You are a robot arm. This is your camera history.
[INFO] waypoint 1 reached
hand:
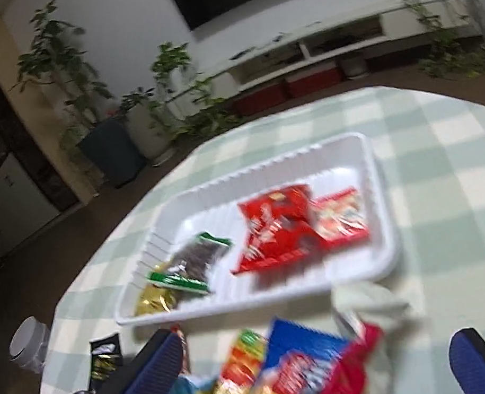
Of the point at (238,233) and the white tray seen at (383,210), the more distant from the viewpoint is the point at (238,233).
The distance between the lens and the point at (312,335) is 18cm.
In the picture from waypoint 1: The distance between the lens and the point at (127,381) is 8cm.
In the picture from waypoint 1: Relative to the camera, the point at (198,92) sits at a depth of 219cm.
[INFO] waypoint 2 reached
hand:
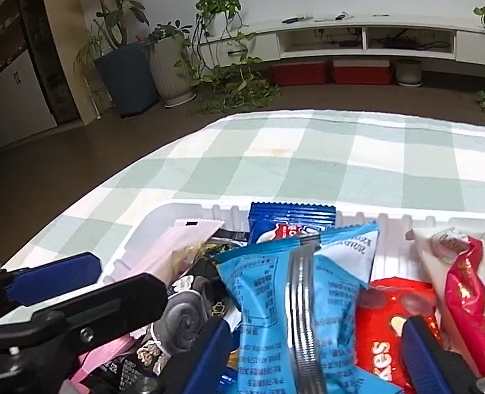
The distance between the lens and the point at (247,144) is 36cm.
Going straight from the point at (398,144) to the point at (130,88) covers 243cm.
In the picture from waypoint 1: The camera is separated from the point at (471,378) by 7cm.
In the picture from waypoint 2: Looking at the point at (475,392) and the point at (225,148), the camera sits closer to the point at (475,392).
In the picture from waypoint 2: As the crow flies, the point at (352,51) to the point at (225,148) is 168cm.
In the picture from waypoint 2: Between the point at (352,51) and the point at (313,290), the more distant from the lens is the point at (352,51).
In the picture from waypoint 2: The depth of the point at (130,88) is 234cm.
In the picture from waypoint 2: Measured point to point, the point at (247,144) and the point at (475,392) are 33cm apart.
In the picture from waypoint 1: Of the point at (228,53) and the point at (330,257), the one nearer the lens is the point at (330,257).
